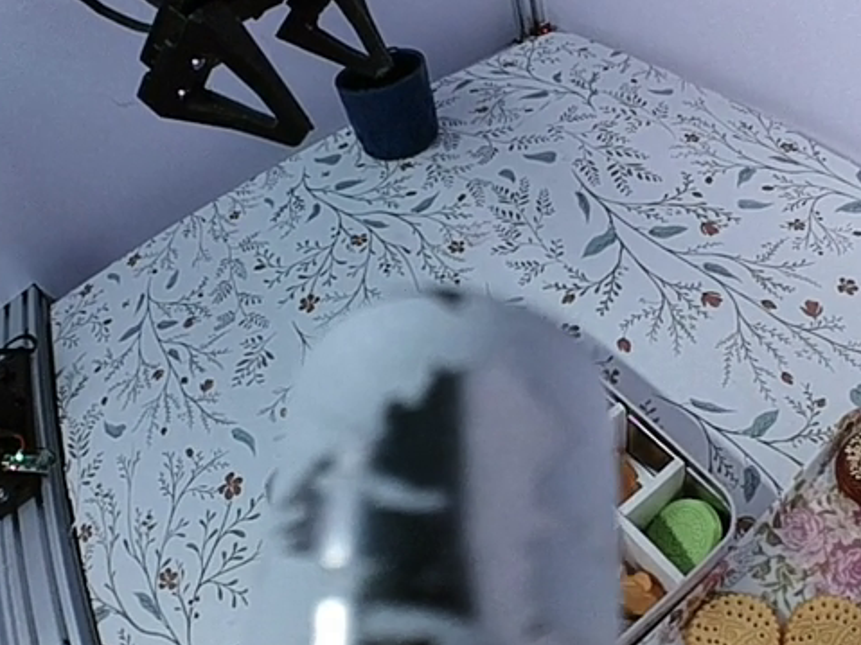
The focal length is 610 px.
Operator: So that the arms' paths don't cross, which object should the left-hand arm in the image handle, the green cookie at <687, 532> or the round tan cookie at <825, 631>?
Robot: The green cookie.
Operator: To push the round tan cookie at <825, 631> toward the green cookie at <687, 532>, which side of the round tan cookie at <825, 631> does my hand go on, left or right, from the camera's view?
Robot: Right.
